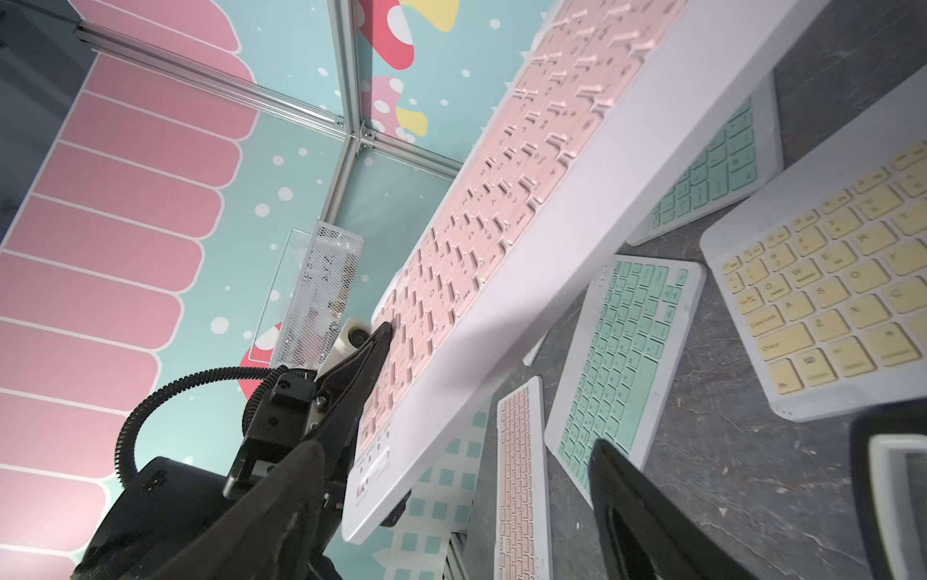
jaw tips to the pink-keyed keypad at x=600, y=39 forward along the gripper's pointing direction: 8.4 centimetres
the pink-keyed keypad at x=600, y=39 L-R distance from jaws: 5.3 centimetres right
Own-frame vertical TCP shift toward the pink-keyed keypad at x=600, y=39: up
